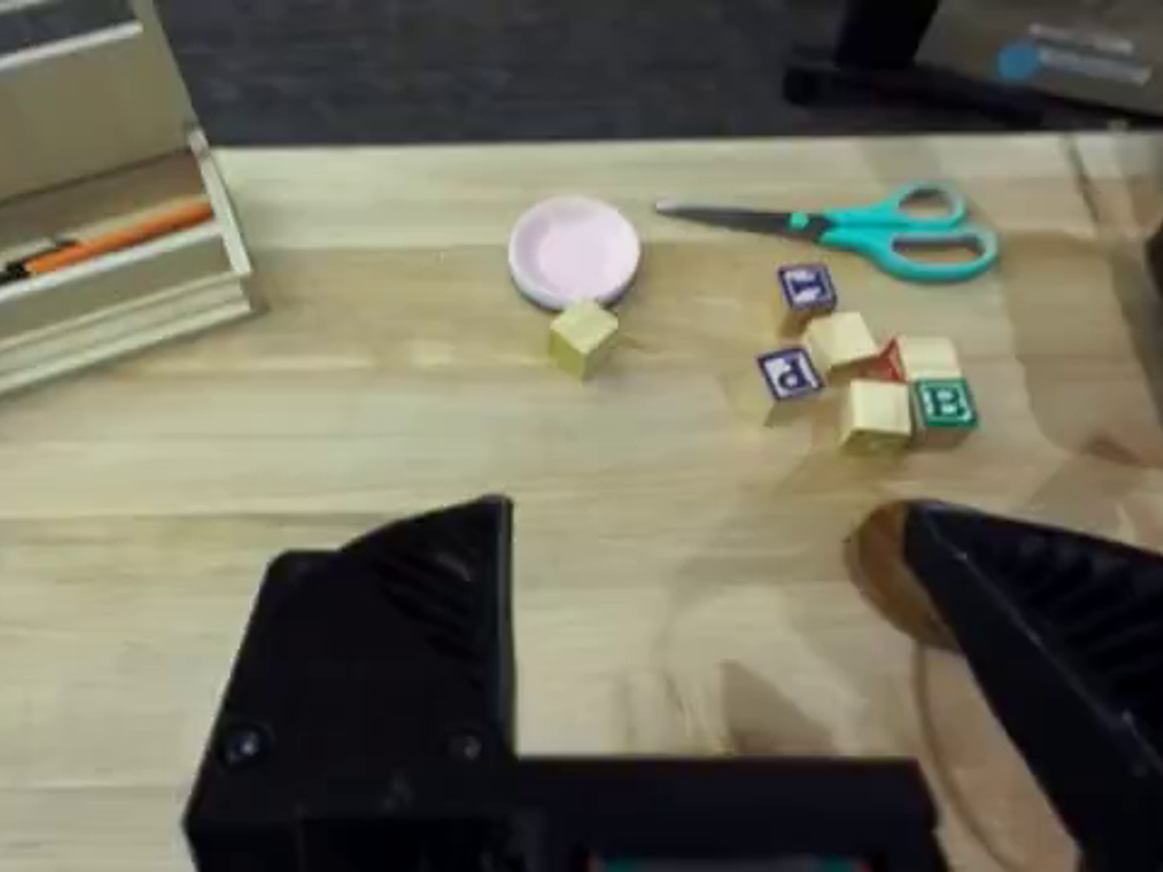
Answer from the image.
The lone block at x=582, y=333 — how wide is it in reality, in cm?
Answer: 3.6 centimetres
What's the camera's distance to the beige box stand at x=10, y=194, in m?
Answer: 0.536 metres
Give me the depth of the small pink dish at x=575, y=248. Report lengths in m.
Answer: 0.559 metres
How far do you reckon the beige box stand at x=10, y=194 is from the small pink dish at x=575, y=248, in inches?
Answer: 13.6 inches
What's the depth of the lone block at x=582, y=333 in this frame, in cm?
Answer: 49.9 centimetres
